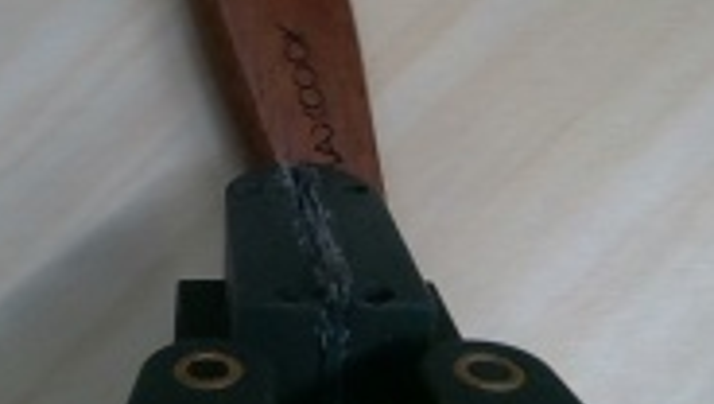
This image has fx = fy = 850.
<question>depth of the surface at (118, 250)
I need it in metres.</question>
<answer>0.120</answer>
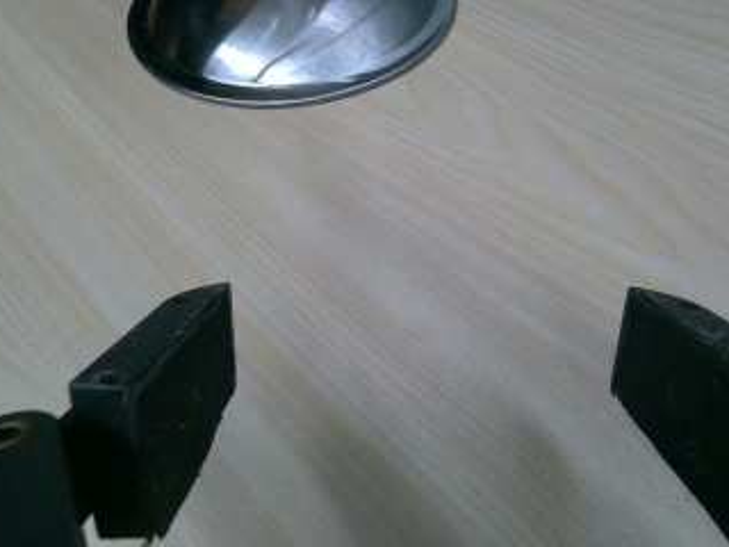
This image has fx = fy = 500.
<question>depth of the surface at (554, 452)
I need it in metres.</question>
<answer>0.120</answer>
